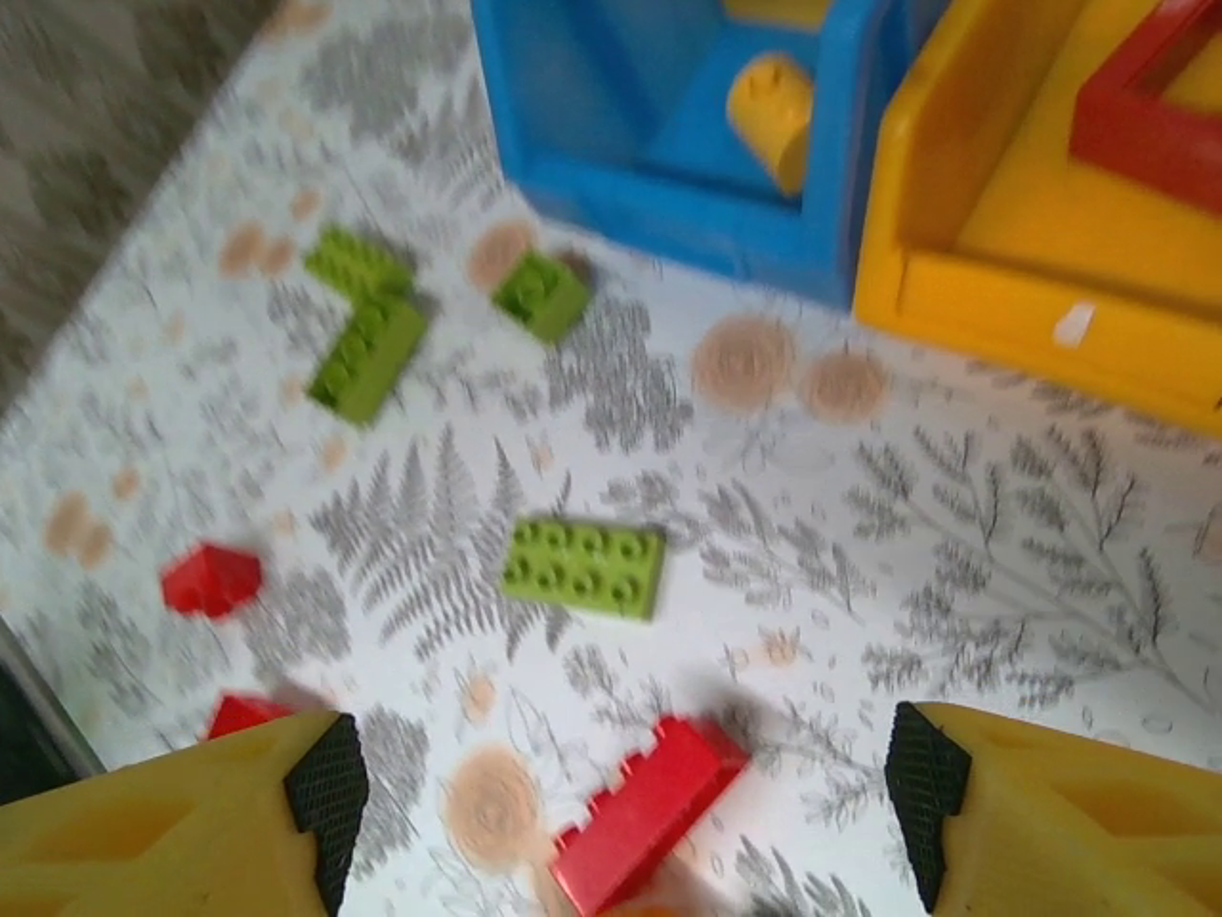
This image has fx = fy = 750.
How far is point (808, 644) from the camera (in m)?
0.248
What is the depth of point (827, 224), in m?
0.221
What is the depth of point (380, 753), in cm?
30.5
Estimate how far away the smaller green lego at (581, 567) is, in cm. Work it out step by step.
Actual size ≈ 3.1 cm
Edge pixels: (575, 604), (590, 524)
Apparent size = √((590 − 575)² + (604 − 524)²) = 81 px
Depth = focal length × actual size / apparent size = 750 × 3.1 / 81 = 28.7 cm
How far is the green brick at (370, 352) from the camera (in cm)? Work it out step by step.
Actual size ≈ 6.2 cm
Edge pixels: (335, 411), (402, 300)
Apparent size = √((402 − 335)² + (411 − 300)²) = 130 px
Depth = focal length × actual size / apparent size = 750 × 6.2 / 130 = 35.8 cm
